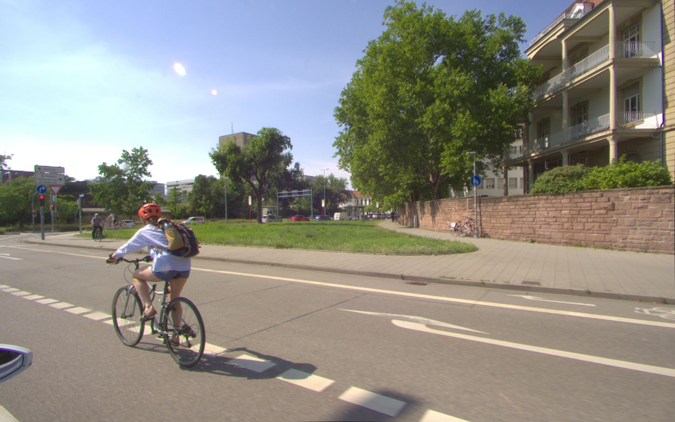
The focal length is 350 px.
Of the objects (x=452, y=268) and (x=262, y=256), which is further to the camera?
(x=262, y=256)

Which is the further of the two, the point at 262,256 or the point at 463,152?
the point at 463,152

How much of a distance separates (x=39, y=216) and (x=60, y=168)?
48.9 m

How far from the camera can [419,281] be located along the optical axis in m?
8.80

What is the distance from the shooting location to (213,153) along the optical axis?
38304mm

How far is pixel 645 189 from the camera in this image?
12.2m

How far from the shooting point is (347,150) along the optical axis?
4454cm

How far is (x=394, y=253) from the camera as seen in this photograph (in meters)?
12.6

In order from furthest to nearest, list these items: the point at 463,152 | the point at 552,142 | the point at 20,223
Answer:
the point at 20,223 > the point at 552,142 > the point at 463,152

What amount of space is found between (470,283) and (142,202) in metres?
74.2

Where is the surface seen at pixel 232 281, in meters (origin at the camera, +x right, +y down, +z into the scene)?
(-2.65, 1.55, 8.65)

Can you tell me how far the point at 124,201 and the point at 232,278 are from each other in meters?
61.1

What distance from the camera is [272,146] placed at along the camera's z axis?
3885 centimetres

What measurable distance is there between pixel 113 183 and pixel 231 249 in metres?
61.3

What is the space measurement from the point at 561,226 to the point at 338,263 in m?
10.4

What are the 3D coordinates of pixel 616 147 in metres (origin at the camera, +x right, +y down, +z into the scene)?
(17.58, -4.28, 21.81)

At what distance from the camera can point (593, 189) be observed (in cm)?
1402

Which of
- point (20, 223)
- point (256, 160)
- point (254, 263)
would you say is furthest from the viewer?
point (20, 223)

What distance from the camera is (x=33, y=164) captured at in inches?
968

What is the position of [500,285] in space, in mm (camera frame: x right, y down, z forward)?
(3671, 1462, 7777)

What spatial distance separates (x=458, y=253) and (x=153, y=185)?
230ft

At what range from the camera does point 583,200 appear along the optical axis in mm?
13924
